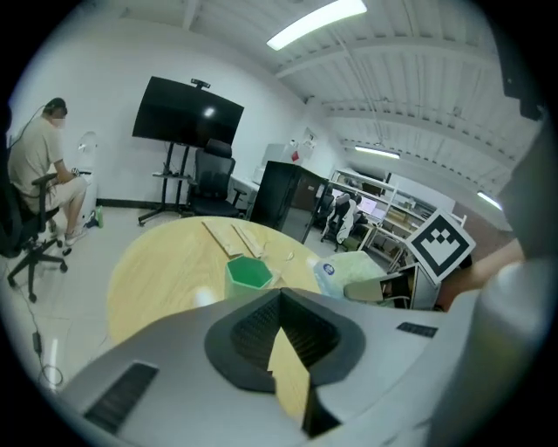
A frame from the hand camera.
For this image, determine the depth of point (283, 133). The scene depth at point (283, 133) is 3.66m.
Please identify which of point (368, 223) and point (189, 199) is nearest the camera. Of point (368, 223) and point (189, 199), the camera is closer to point (189, 199).
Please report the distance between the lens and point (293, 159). The z-distance from the camera to point (293, 159) is 3.18m.
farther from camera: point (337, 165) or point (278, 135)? Of the two, point (337, 165) and point (278, 135), the farther is point (337, 165).
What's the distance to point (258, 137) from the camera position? The camera sees point (258, 137) at a depth of 3.23m.
